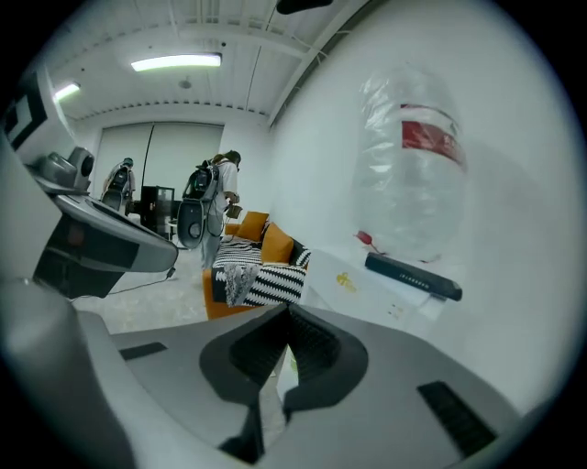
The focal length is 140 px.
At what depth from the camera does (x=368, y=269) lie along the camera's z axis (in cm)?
21.6

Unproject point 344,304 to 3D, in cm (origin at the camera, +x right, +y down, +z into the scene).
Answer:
(9.7, 12.9, 23.6)

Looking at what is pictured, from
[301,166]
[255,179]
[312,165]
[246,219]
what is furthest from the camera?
[255,179]

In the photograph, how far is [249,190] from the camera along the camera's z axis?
105.10 inches

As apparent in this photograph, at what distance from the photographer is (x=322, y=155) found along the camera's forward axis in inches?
36.78

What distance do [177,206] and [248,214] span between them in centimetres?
164.8

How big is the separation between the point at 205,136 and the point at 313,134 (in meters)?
2.657

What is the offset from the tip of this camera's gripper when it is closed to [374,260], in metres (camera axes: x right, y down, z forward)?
(0.147, -0.011, 0.107)

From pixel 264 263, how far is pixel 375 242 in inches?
29.67

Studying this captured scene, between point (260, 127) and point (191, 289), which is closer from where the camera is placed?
point (191, 289)

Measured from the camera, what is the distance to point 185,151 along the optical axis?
2.244 meters

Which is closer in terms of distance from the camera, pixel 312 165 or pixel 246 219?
pixel 312 165

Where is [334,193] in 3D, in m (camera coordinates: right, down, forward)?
(0.256, -0.258, 0.808)

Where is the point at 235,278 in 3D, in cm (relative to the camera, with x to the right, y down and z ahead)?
(-28.8, 21.7, 65.3)

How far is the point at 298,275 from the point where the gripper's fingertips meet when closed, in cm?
71.9

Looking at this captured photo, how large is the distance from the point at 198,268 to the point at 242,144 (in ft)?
8.092

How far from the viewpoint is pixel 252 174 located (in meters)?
2.617

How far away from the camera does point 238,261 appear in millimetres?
1245

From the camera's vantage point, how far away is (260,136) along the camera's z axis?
248.6cm

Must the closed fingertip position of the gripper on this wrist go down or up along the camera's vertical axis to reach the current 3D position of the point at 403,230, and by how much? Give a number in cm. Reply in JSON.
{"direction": "up", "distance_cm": 6.3}

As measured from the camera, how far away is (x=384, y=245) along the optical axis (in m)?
0.242

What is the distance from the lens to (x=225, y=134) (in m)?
2.289

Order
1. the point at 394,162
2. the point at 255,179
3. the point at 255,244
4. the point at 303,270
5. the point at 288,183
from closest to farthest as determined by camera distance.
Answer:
the point at 394,162, the point at 303,270, the point at 288,183, the point at 255,244, the point at 255,179

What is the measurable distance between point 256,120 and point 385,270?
3437mm

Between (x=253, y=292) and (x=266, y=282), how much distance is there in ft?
0.285

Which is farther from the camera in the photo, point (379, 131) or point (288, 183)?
point (288, 183)

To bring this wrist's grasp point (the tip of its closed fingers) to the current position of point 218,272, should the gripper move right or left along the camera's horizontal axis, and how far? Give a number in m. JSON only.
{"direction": "left", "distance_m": 0.375}
